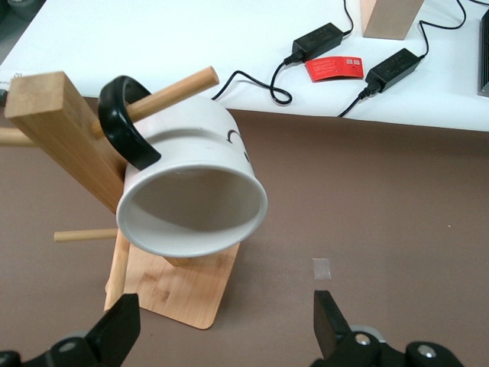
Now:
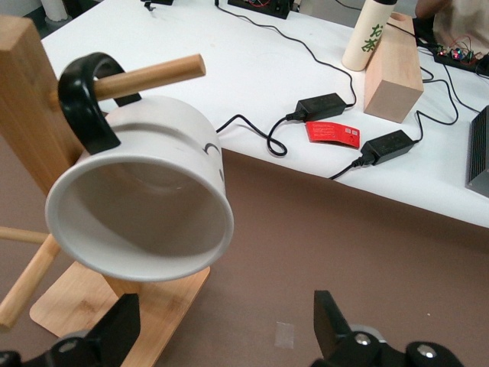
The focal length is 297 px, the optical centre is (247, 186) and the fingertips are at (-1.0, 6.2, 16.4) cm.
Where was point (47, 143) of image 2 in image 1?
[100, 167]
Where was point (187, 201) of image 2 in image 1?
[223, 187]
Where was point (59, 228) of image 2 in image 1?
[129, 232]
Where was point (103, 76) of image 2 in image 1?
[131, 98]
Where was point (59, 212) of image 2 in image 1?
[126, 220]
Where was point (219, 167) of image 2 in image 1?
[242, 150]
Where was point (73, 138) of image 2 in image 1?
[115, 155]
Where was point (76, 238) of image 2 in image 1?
[141, 235]
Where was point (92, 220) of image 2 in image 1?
[148, 217]
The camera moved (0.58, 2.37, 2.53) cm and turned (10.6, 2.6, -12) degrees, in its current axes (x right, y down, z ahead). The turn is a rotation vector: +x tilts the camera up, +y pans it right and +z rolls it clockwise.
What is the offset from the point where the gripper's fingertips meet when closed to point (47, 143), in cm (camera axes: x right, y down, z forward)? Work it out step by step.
In image 1: (100, 167)
Lens distortion: small
With the camera's turn undone = (100, 167) rotated by (-10.6, -2.6, 12) degrees = (85, 190)
Parallax in y = 190 - 143 = 47 px
Pixels from centre = 190 - 186 = 4 px
Depth = (focal length × move down - pixels from centre × move ahead) / parallax = (297 × 2.37 - 4 × 2.53) / 47 = (703.89 - 10.12) / 47 = 693.77 / 47 = 14.8 cm
Right of the camera = (x - centre x) × depth / focal length = (47 - 247) × 14.8 / 297 = -10.0 cm
Down from the camera = (y - centre y) × depth / focal length = (143 - 186) × 14.8 / 297 = -2.1 cm
From the fingertips = (right, down, depth) - fingertips = (-10.0, -2.1, 14.8) - (-1.0, 6.2, 16.4) = (-9.0, -8.3, -1.6) cm
Would the fingertips close on that exact spot? no
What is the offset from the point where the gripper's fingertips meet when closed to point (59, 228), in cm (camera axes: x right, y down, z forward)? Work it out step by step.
In image 1: (129, 232)
Lens distortion: small
With the camera's turn undone = (129, 232) rotated by (-10.6, -2.6, 12) degrees = (95, 263)
Parallax in x = 95 - 59 = 36 px
Pixels from centre = 95 - 247 = -152 px
Depth = (focal length × move right - pixels from centre × move ahead) / parallax = (297 × 0.58 - (-152) × 2.53) / 36 = (172.26 - (-384.56)) / 36 = 556.82 / 36 = 15.5 cm
Right of the camera = (x - centre x) × depth / focal length = (59 - 247) × 15.5 / 297 = -9.8 cm
Down from the camera = (y - centre y) × depth / focal length = (228 - 186) × 15.5 / 297 = 2.2 cm
From the fingertips = (right, down, depth) - fingertips = (-9.8, 2.2, 15.5) - (-1.0, 6.2, 16.4) = (-8.8, -4.0, -0.9) cm
Would the fingertips close on that exact spot? no
